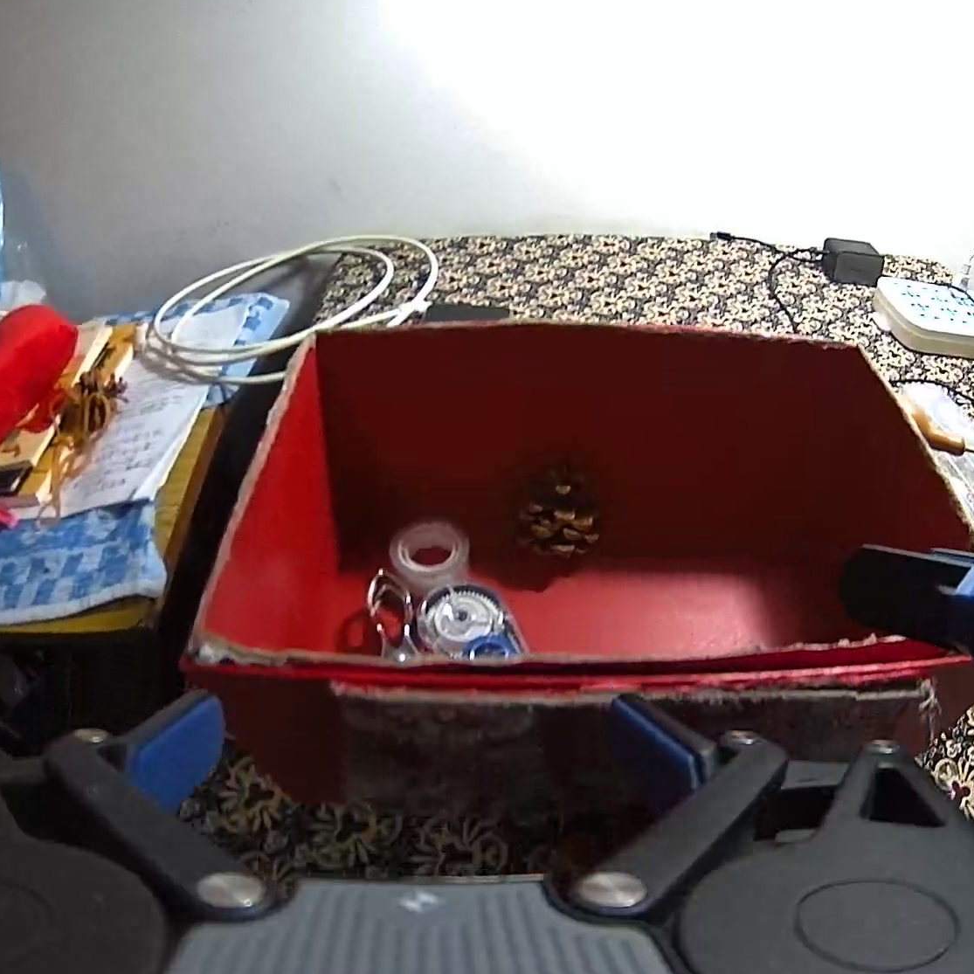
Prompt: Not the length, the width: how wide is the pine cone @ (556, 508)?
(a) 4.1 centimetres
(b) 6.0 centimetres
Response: (a)

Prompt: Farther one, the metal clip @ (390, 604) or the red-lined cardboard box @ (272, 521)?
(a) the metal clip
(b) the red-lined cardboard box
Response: (a)

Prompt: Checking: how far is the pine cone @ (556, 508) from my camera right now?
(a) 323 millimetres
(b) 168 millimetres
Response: (a)

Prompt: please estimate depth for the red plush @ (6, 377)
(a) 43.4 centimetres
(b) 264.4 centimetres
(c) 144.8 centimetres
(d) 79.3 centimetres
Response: (a)

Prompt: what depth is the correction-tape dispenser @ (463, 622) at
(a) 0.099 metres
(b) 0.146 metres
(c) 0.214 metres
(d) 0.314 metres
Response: (d)

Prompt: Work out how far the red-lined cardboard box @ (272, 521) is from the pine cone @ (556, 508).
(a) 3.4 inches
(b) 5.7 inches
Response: (b)

